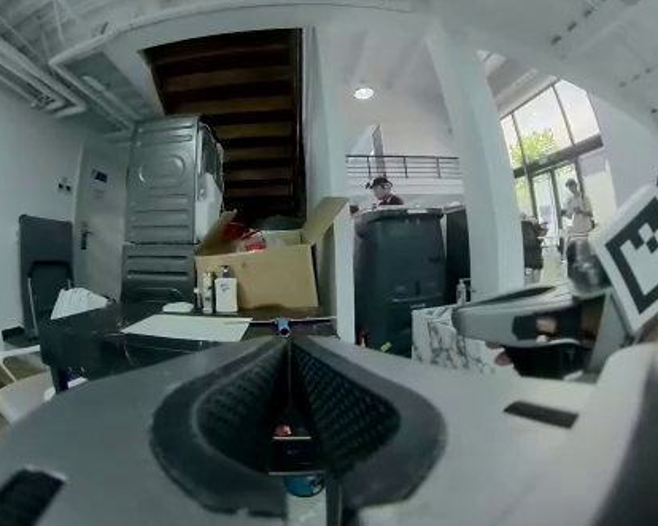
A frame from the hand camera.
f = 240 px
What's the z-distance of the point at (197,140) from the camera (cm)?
~118.1 cm
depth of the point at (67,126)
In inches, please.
~53.4 in
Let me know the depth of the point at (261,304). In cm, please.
~104.7 cm
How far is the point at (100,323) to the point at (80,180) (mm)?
~2560 mm
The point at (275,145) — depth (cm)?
~228.9 cm
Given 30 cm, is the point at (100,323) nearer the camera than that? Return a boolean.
false
